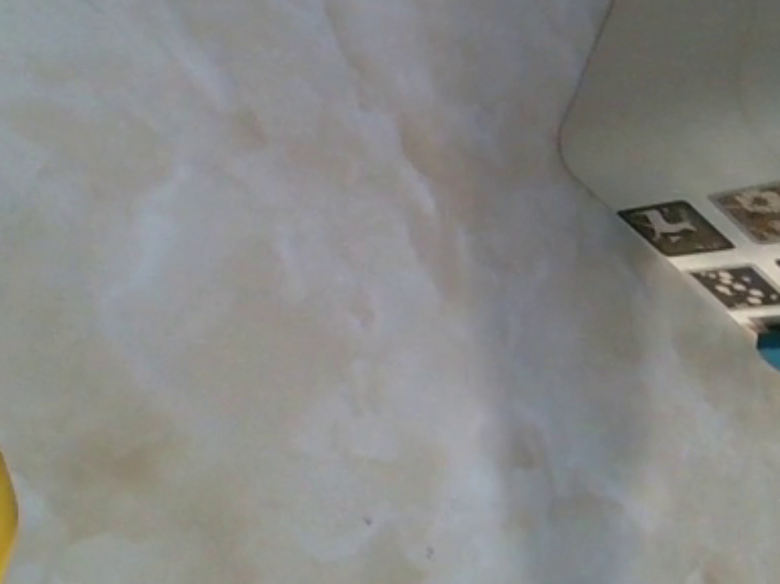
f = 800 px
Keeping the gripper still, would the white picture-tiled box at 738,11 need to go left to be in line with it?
Yep.
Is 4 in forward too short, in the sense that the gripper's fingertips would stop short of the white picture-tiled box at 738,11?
Yep.
